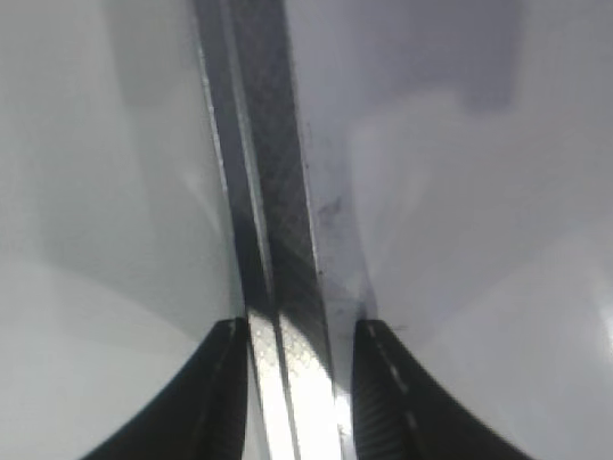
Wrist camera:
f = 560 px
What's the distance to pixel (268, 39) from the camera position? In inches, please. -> about 4.1 inches
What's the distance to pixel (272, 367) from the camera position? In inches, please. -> about 4.9 inches
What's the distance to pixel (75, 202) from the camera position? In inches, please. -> about 4.4 inches
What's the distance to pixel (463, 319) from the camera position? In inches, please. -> about 5.2 inches
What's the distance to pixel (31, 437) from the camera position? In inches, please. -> about 4.8 inches
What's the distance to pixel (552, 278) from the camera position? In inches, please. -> about 5.3 inches
